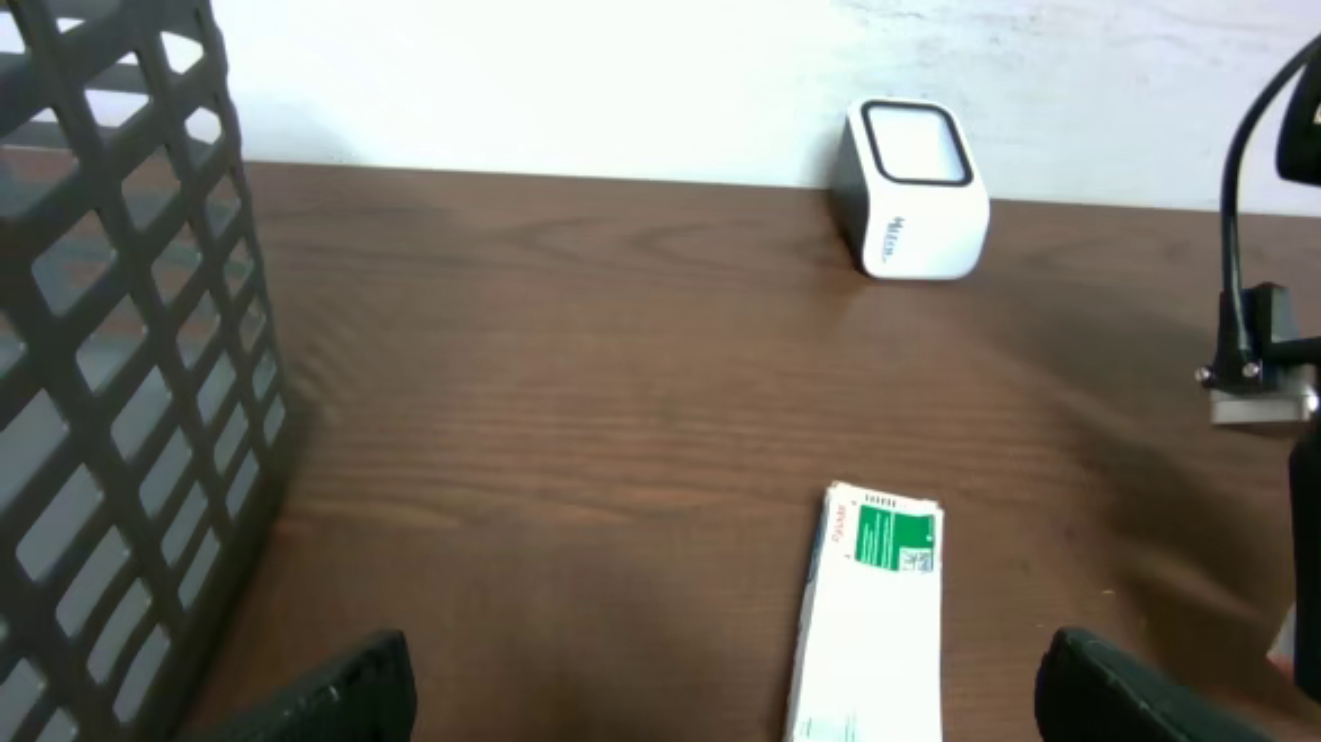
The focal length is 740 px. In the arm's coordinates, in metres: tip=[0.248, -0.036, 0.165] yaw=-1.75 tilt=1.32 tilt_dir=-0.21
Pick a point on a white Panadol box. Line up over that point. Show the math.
White Panadol box: at (864, 720)
Spot straight below the gripper: below the image
Gap right in the image ≈ 0.069 m
Gap up in the image ≈ 0.072 m
Image right, in the arm's axes = (cos(yaw), sin(yaw)) = (cos(-1.75), sin(-1.75)) = (-0.178, -0.984)
Image up, in the arm's axes = (-sin(yaw), cos(yaw)) = (0.984, -0.178)
Move = gap right * image right + gap up * image up = 0.069 * (-0.178, -0.984) + 0.072 * (0.984, -0.178) = (0.059, -0.081) m
Goal = tip + move = (0.248, -0.036) + (0.059, -0.081) = (0.307, -0.117) m
Distance to move = sqrt(0.059^2 + (-0.081)^2) = 0.100 m
Lined up before the move (within 0.02 m)? 0.100 >= 0.02, so no
